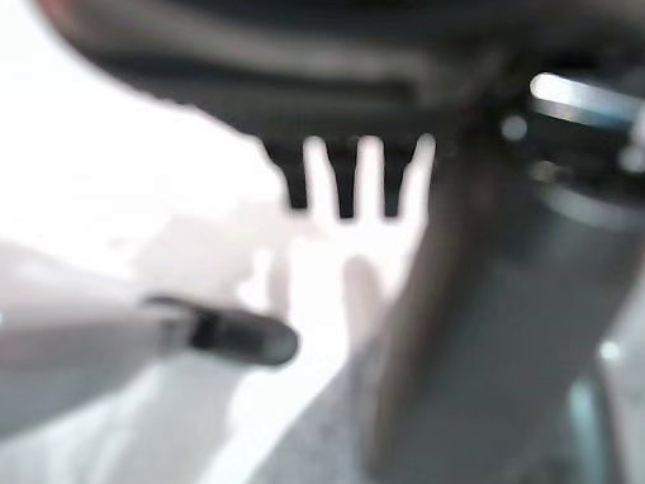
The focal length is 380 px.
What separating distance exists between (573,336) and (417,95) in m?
0.045

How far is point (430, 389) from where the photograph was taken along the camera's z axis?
73 mm

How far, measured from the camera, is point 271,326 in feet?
1.562

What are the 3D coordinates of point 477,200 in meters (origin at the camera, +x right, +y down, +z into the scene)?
(0.023, -0.006, 0.056)

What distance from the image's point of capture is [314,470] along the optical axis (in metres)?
0.442

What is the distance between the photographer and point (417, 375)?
0.074 meters

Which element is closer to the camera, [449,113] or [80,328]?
[449,113]

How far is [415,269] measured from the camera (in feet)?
0.239

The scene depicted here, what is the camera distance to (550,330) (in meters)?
0.057

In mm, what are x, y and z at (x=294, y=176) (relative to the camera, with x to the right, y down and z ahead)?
(-11, -27, 160)

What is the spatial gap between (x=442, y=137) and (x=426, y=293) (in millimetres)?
28

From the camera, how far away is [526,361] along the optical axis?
0.061m

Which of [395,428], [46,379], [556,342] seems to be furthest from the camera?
[46,379]

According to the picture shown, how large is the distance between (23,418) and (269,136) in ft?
0.615

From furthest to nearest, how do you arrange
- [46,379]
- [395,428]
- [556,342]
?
[46,379]
[395,428]
[556,342]

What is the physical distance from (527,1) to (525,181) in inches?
0.82

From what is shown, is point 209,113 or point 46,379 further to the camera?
point 46,379

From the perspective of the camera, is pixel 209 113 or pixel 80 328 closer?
pixel 209 113

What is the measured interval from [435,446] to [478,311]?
0.040m

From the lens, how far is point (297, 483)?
0.437 metres

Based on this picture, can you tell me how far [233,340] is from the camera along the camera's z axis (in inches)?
17.97

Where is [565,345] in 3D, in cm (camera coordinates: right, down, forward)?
(3.9, 1.7, 5.7)

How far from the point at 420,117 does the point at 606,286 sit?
0.038 m
